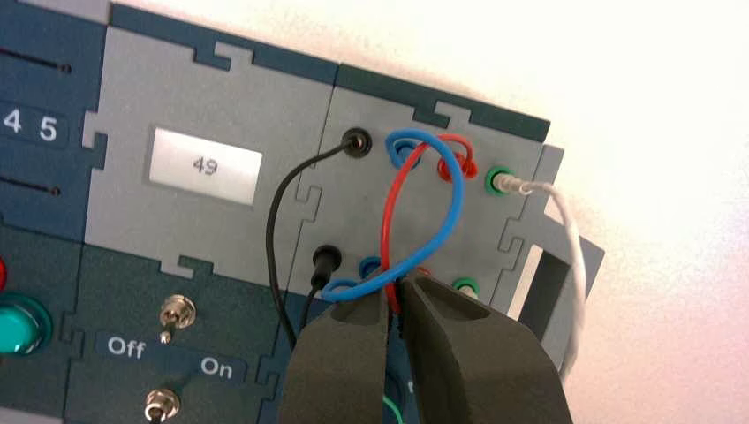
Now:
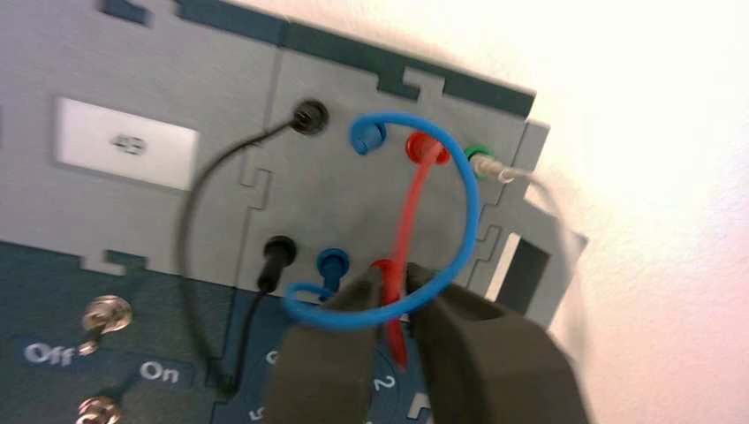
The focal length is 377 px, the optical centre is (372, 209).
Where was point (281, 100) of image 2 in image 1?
[333, 129]
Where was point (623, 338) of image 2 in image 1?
[650, 360]
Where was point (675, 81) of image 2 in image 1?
[684, 111]
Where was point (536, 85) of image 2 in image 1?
[551, 117]
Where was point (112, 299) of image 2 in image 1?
[180, 299]
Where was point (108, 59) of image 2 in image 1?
[195, 97]
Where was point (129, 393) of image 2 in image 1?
[189, 386]
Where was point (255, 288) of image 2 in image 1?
[306, 291]
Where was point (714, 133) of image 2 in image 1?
[726, 159]
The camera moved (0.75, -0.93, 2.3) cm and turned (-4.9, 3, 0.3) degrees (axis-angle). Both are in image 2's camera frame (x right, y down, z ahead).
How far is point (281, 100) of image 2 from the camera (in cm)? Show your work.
In image 1: (333, 129)
Lens distortion: small
Corrected for the turn = (333, 129) rotated by (4.9, -3, -0.3) degrees = (311, 94)
Shift in x = 311 - 281 = 30 px
Pixels from centre = 311 - 372 = -61 px
Depth = (focal length · move right - pixels from centre · move ahead) / shift = (377 · 0.75 - (-61) · 2.3) / 30 = (282.75 - (-140.3)) / 30 = 423.05 / 30 = 14.1 cm
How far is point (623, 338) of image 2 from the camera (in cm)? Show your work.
In image 1: (650, 360)
Lens distortion: small
Corrected for the turn = (650, 360) rotated by (4.9, -3, -0.3) degrees = (614, 318)
Shift in y = 318 - 338 = -20 px
Pixels from centre = 318 - 209 = 109 px
Depth = (focal length · move down - pixels from centre · move ahead) / shift = (377 · (-0.93) - 109 · 2.3) / (-20) = (-350.61 - 250.7) / (-20) = -601.31 / (-20) = 30.1 cm
